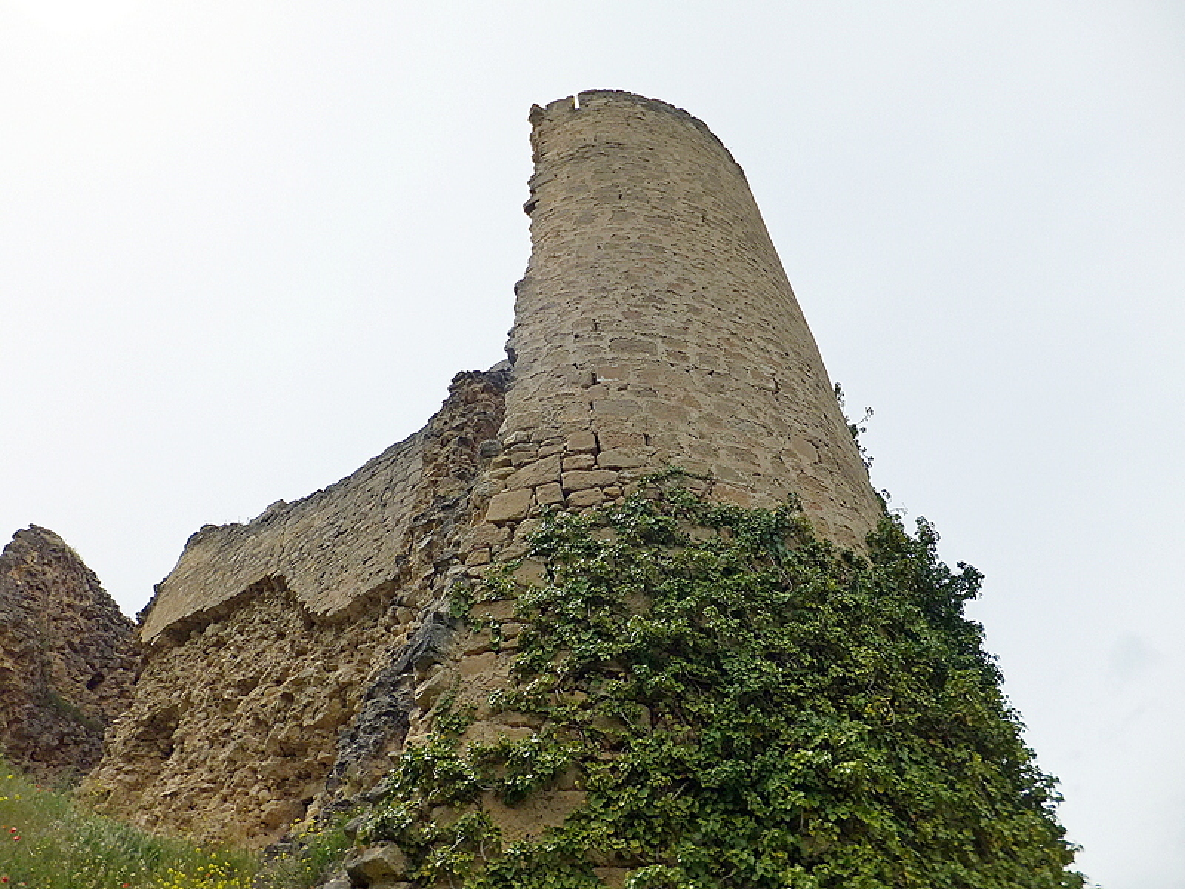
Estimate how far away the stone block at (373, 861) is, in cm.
308.4
